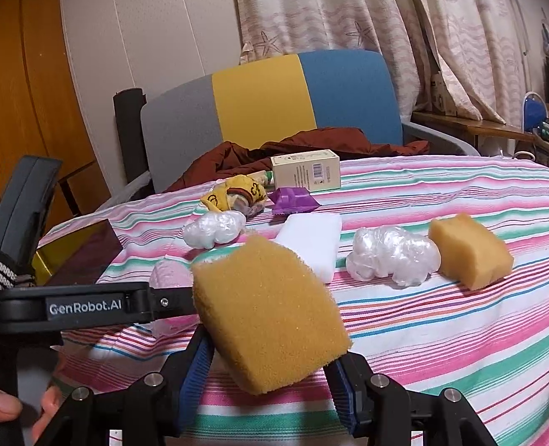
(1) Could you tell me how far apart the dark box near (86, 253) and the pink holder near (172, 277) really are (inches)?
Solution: 7 in
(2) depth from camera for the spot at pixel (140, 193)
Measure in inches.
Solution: 40 in
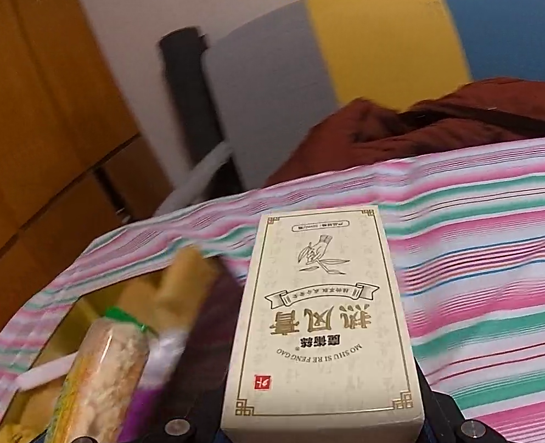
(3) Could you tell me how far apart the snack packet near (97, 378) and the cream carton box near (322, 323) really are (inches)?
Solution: 4 in
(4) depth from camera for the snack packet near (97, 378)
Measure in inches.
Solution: 5 in
